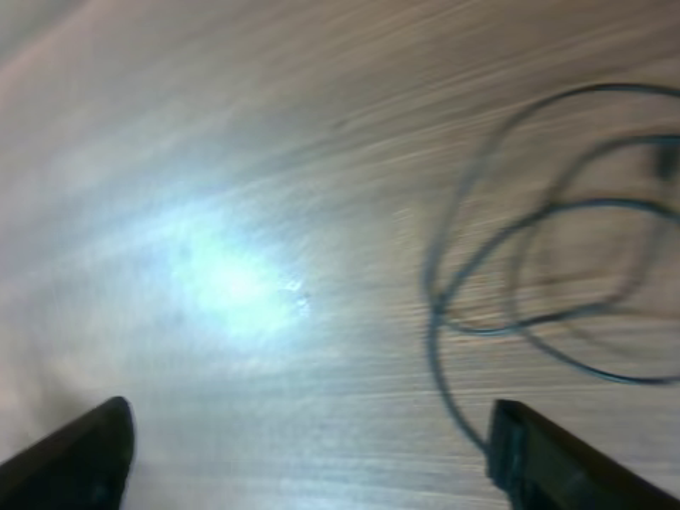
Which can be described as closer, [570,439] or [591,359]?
[570,439]

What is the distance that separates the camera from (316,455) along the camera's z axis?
343 millimetres

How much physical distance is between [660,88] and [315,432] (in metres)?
0.31

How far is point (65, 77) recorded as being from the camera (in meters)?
0.44

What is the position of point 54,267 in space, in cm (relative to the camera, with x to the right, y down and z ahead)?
(-29.4, 1.2, 45.6)

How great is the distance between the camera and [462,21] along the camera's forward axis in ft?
0.96

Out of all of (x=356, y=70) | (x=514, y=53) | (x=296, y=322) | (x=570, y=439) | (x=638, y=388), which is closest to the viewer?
(x=570, y=439)

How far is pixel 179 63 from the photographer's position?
38.5 centimetres

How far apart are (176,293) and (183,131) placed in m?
0.14

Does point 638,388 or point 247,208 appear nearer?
point 638,388

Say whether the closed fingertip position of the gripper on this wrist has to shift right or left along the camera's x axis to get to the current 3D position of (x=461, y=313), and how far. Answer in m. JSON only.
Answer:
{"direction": "right", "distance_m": 0.082}

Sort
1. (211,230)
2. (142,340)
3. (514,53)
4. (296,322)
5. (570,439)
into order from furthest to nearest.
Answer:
(142,340), (211,230), (296,322), (514,53), (570,439)

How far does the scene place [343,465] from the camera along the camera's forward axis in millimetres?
334

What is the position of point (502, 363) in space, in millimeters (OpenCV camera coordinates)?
(100, 67, 290)

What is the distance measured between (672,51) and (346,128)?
19.0cm

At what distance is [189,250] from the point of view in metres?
0.39

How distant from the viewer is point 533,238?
0.28 m

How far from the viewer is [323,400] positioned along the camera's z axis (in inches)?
13.34

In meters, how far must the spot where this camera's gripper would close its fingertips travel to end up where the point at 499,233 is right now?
0.22

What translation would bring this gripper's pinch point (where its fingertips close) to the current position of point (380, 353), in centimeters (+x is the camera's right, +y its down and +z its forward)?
(3.2, 3.4, 22.6)

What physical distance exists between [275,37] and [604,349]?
308mm

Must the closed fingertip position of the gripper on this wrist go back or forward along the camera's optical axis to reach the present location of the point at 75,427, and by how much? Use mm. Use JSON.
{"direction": "back", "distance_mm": 21}

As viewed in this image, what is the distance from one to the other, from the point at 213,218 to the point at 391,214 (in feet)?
0.50

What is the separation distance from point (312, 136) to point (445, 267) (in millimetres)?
134

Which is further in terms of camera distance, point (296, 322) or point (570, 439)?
point (296, 322)

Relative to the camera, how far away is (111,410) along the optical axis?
83mm

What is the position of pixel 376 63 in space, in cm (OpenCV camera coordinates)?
(2.5, -13.2, 31.6)
